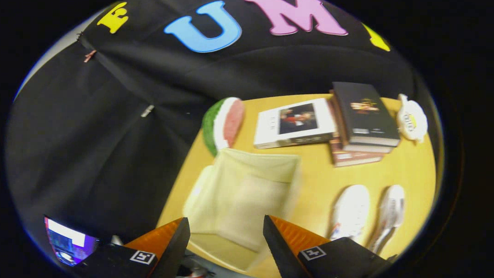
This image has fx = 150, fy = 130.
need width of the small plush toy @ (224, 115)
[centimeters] 14.7 centimeters
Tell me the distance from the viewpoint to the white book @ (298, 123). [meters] 0.429 meters
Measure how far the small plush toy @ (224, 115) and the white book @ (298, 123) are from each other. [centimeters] 26.5 centimeters
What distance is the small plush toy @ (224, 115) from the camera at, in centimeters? 54.0 centimeters
